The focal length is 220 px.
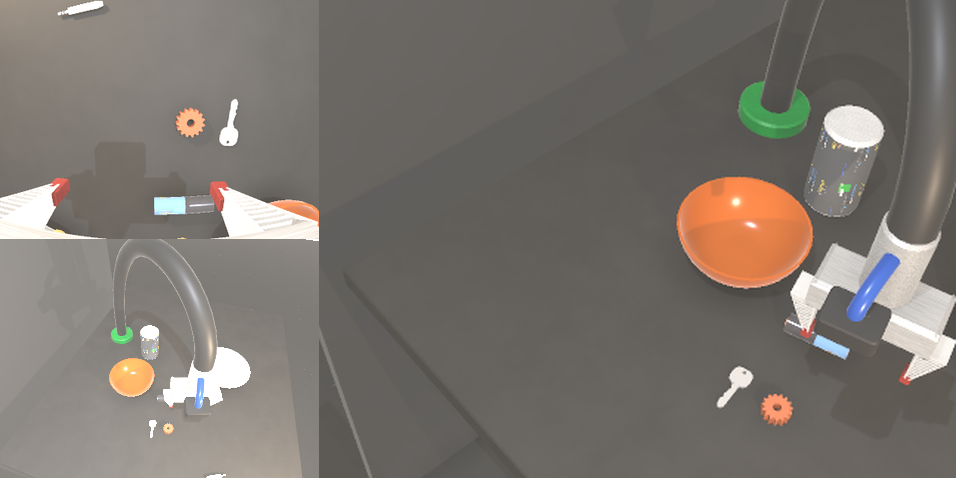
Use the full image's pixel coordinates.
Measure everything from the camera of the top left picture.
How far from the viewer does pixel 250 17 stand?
216 millimetres

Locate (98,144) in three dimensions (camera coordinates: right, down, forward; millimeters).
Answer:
(-69, 29, 239)

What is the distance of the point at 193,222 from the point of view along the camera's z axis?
0.857 feet

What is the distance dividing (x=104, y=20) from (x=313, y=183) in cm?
35.7

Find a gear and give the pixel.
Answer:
(194,126)

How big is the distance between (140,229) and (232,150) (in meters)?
0.156

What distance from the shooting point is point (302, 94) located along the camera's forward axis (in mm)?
233

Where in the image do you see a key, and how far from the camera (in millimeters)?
[229,130], 236 millimeters

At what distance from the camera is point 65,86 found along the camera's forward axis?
226 mm

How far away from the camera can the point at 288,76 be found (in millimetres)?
229

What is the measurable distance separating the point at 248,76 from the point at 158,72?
10.2 cm

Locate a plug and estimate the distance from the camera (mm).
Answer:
[82, 7], 202 mm

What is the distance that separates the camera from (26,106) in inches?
9.02

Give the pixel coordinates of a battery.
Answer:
(184, 204)

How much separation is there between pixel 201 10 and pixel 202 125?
4.98 inches

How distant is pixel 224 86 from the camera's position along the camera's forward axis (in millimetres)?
230

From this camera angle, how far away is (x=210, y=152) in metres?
0.243

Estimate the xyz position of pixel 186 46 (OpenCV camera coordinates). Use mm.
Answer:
(29, -78, 221)
